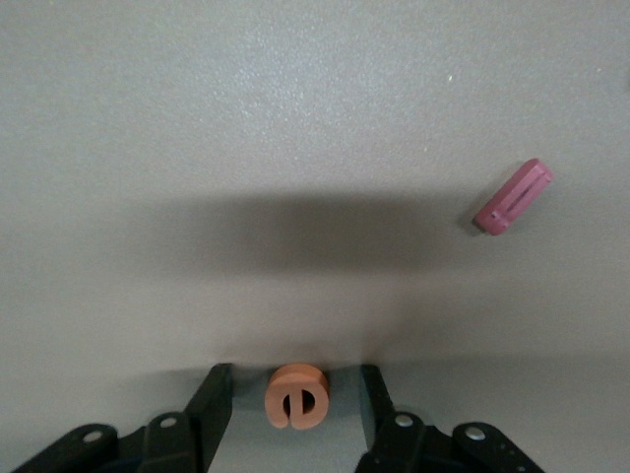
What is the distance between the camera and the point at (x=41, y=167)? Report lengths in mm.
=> 137 millimeters
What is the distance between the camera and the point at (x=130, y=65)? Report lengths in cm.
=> 12.9 centimeters
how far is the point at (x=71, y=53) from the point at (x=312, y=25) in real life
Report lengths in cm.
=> 8.2 centimeters
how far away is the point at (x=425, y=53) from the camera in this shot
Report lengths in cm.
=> 12.5 centimeters
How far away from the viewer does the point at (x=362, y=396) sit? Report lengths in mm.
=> 143 millimeters
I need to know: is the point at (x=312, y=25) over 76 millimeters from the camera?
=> yes
